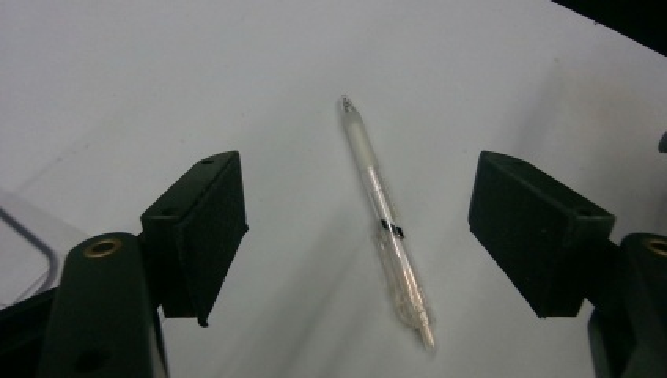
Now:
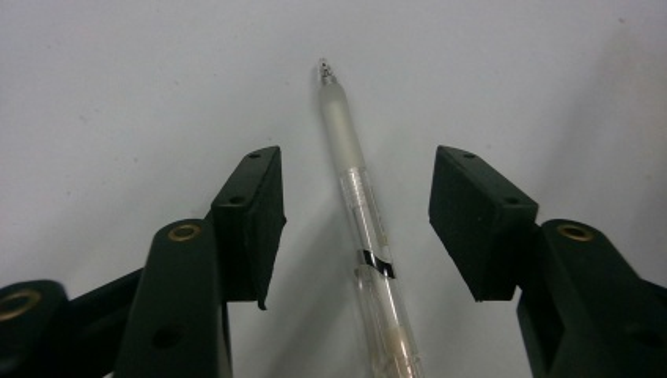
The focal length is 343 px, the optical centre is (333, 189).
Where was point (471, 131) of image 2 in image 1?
[452, 140]
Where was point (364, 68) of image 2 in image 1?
[373, 100]
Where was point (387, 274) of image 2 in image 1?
[399, 237]
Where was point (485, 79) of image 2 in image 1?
[460, 104]
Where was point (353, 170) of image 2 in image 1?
[371, 168]
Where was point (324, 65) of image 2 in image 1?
[345, 99]
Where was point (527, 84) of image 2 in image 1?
[491, 106]
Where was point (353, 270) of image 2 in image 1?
[374, 235]
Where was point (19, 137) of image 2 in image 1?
[142, 153]
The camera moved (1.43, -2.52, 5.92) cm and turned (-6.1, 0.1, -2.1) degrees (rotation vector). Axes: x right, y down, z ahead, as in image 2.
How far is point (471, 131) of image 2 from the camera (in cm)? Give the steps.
Match in image 1: (452, 140)
Lens distortion: small
With the camera's turn undone = (452, 140) rotated by (6.1, -0.1, 2.1) degrees = (456, 107)
Shift in y = 107 - 131 = -24 px
Pixels from centre = 107 - 189 = -82 px
Depth = (focal length * move down - pixels from centre * move ahead) / shift = (343 * (-2.52) - (-82) * 5.92) / (-24) = (-864.36 - (-485.44)) / (-24) = -378.92 / (-24) = 15.8 cm
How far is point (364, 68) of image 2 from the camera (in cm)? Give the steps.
Match in image 1: (373, 100)
Lens distortion: small
With the camera's turn undone = (373, 100) rotated by (6.1, -0.1, 2.1) degrees = (378, 61)
Shift in x = 378 - 364 = 14 px
Pixels from centre = 378 - 333 = 45 px
Depth = (focal length * move right - pixels from centre * move ahead) / shift = (343 * 1.43 - 45 * 5.92) / 14 = (490.49 - 266.4) / 14 = 224.09 / 14 = 16.0 cm
